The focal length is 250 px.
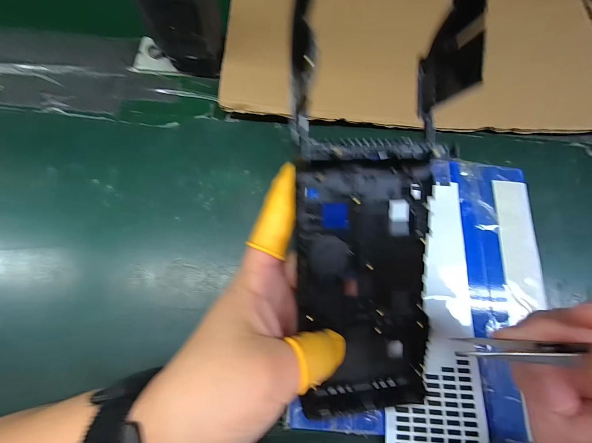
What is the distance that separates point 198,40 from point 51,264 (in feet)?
0.694

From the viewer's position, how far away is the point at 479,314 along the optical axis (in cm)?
19.0

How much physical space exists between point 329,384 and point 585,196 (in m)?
0.282

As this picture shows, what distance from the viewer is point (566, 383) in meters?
0.110

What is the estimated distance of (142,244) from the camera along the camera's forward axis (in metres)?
0.204

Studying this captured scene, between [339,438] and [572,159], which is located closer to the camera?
[339,438]

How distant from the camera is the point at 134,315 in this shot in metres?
0.188

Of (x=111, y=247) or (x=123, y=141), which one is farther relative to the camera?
(x=123, y=141)

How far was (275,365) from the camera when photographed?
10.1cm

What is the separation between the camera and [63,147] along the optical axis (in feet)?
0.731

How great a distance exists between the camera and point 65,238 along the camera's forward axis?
20.2 centimetres

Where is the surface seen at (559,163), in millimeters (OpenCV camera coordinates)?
(247, -54, 239)

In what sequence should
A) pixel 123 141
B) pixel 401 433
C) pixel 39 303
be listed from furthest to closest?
pixel 123 141 > pixel 39 303 > pixel 401 433

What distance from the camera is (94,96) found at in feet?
0.778

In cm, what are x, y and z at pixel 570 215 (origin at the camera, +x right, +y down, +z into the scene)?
(24.4, -0.6, 22.7)

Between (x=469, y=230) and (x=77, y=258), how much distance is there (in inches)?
12.23

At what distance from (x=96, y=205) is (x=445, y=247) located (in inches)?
11.17

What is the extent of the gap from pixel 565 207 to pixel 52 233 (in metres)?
0.437

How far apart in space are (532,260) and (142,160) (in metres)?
0.336

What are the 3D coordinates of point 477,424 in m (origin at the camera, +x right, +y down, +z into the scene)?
(0.119, 0.133, 0.167)

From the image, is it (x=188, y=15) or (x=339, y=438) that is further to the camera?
(x=188, y=15)

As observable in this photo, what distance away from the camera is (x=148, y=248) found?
0.203 m

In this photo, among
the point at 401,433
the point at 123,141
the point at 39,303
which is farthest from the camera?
the point at 123,141
